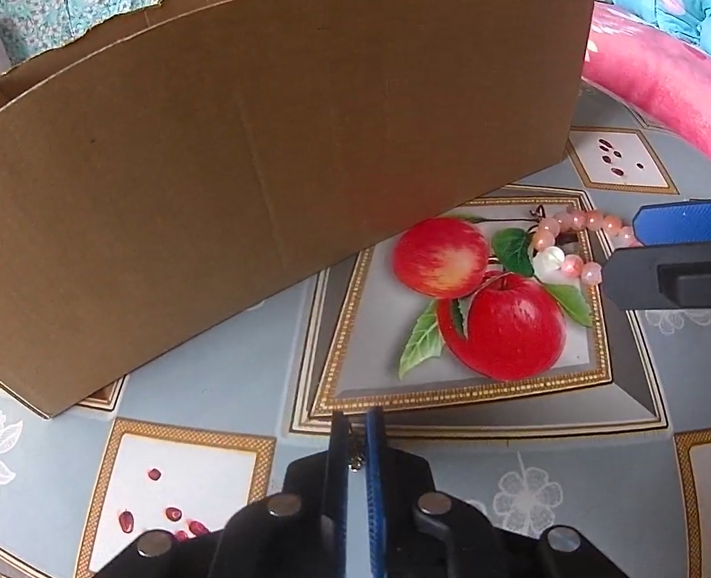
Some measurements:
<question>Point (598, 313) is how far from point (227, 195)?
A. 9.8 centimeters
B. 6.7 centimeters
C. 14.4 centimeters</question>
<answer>C.</answer>
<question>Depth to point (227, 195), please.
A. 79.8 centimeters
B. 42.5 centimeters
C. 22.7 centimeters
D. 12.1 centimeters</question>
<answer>D.</answer>
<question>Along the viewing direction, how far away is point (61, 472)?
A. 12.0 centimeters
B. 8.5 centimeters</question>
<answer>A.</answer>
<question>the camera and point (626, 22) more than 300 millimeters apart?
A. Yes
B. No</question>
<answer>A.</answer>
